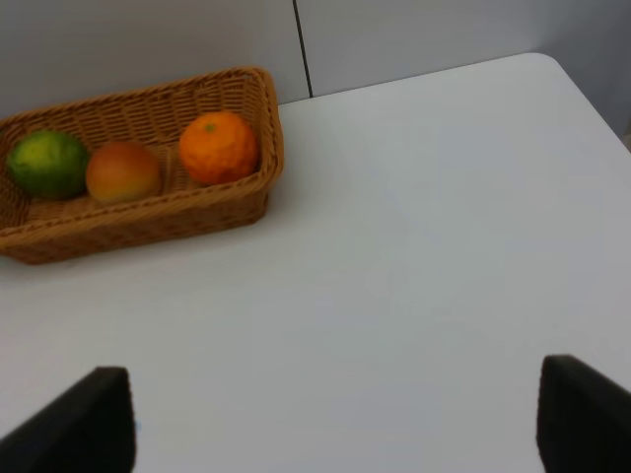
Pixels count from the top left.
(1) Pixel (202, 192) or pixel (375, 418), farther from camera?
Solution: Pixel (202, 192)
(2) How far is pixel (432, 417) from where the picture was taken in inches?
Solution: 15.5 inches
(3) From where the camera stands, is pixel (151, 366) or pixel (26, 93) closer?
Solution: Pixel (151, 366)
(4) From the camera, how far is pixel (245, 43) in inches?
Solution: 23.5 inches
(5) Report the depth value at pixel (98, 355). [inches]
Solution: 18.3 inches
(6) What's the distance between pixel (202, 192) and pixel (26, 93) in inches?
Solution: 10.0 inches
